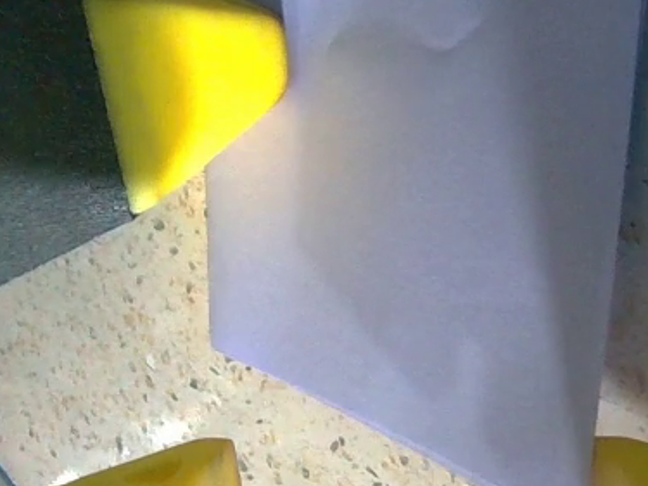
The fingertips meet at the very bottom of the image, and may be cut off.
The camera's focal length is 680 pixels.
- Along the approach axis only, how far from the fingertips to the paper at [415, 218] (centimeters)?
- The paper at [415, 218] is 3 cm ahead.
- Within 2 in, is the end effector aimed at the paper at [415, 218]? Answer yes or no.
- Yes
